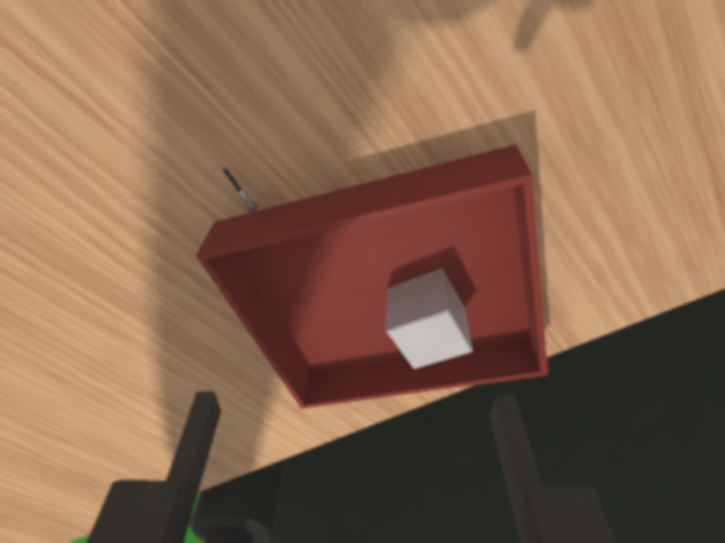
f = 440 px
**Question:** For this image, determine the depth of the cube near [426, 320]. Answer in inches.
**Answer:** Close to 8.9 in.

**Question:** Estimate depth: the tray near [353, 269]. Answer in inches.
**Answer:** 10.0 in or so.

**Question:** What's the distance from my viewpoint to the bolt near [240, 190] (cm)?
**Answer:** I'd say 22.3 cm.

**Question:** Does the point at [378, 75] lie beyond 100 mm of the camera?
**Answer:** Yes

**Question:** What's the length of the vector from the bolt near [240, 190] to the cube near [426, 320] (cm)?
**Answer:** Around 11.6 cm.

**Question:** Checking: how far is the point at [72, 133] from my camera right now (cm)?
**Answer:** Its depth is about 21.2 cm.

